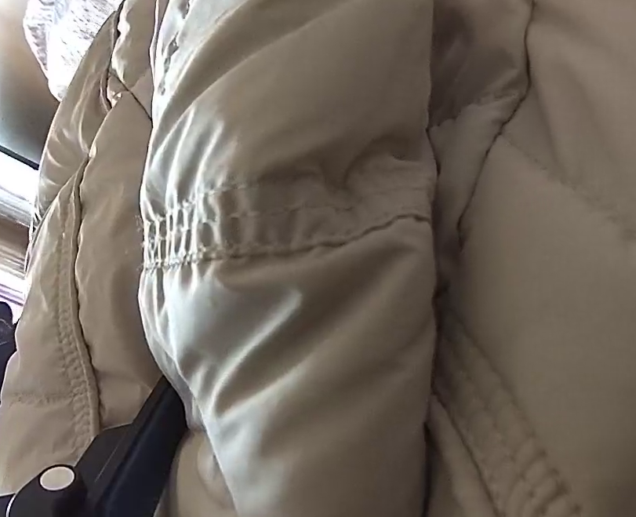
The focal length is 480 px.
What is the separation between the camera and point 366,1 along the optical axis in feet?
0.222

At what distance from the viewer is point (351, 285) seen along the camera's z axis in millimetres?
65

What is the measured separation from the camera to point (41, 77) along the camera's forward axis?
0.873 meters

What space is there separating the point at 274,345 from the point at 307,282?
1.0 cm

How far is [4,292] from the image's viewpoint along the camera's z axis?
2.962 m

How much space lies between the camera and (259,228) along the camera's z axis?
6.4 cm

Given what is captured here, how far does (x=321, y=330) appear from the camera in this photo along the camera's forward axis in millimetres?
65

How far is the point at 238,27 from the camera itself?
71 mm

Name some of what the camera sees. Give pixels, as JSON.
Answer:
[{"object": "jacket", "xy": [618, 71]}]

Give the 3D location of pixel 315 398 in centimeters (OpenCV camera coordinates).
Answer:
(0.0, 1.9, 6.3)

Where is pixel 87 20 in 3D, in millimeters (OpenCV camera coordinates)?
(-236, -241, 410)

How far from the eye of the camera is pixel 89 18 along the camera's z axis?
0.404m
